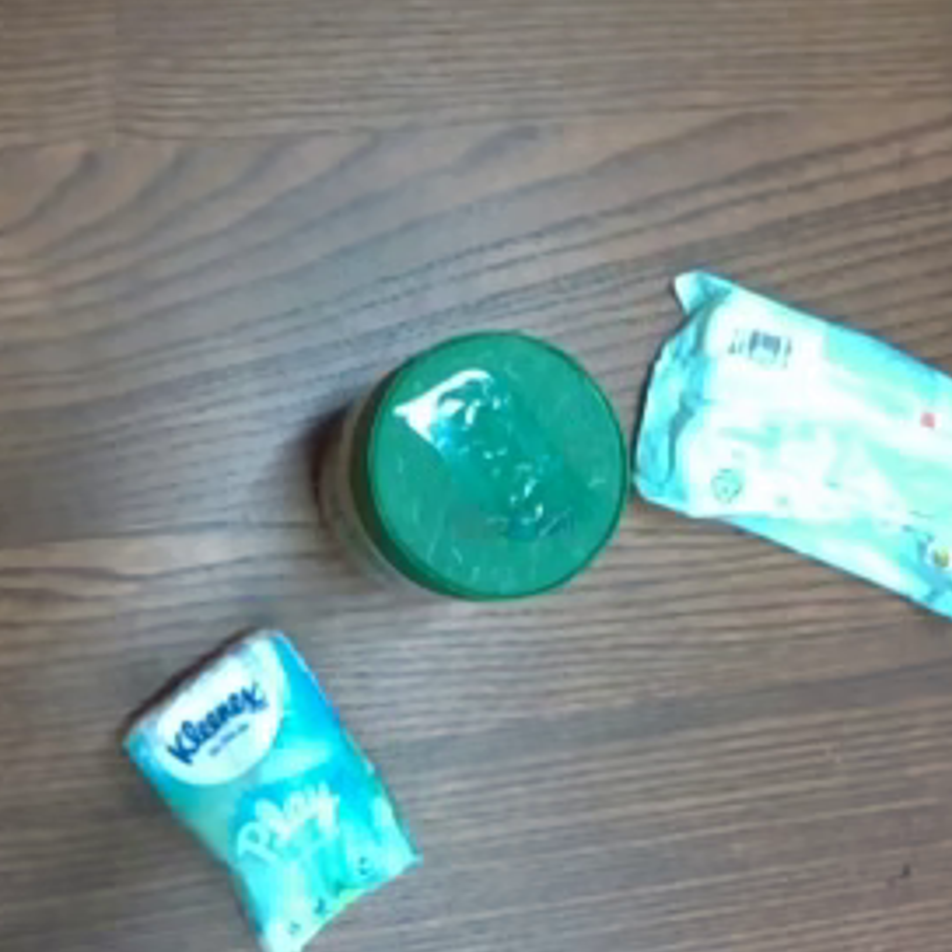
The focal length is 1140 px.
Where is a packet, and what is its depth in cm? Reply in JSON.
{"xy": [250, 761], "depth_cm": 30.1}
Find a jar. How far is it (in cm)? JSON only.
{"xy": [474, 463], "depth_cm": 27.1}
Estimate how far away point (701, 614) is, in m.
0.362
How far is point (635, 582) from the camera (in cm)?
36.0
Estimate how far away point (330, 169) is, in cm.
37.3
